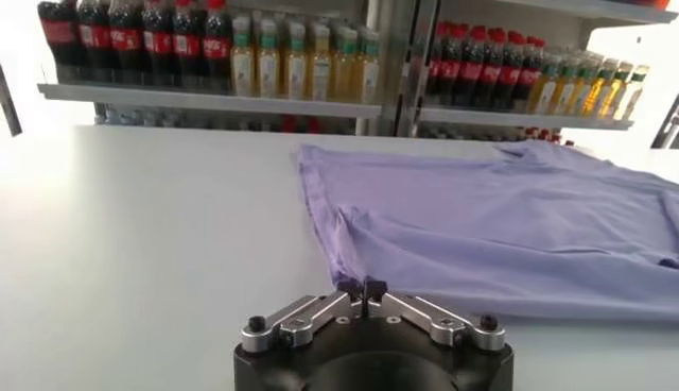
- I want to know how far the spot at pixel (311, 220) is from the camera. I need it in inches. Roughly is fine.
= 12
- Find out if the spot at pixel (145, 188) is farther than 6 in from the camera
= yes
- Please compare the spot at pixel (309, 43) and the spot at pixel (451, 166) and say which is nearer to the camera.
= spot at pixel (451, 166)
